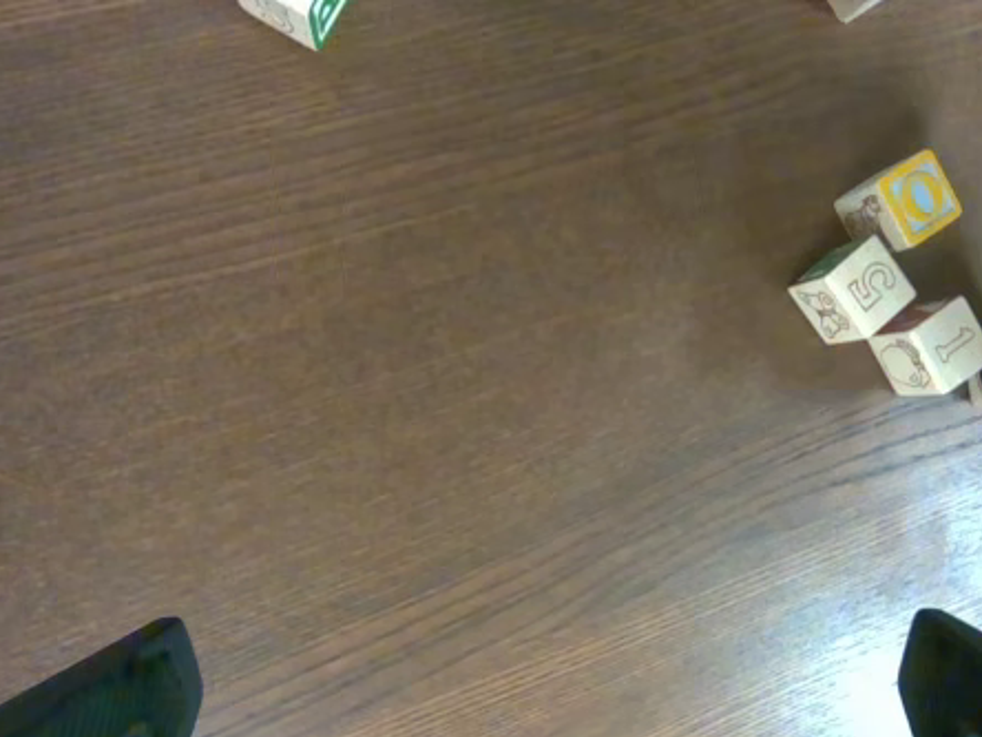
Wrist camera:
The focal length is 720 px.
Query: How far does the yellow-faced cube seen at <903, 206> lie from the point of view of this shot?
A) 588 mm
B) 287 mm
Result: B
Query: Calculate the tool-frame translation, excluding approach, that aligns the gripper with the yellow-faced cube seen at <903, 206>.
A) left: 140 mm; up: 15 mm
B) right: 140 mm; up: 15 mm
Result: B
Query: What's the fingertip-to-target distance if the target is the pale tan block seen at <854, 291>?
A) 132 mm
B) 234 mm
Result: B
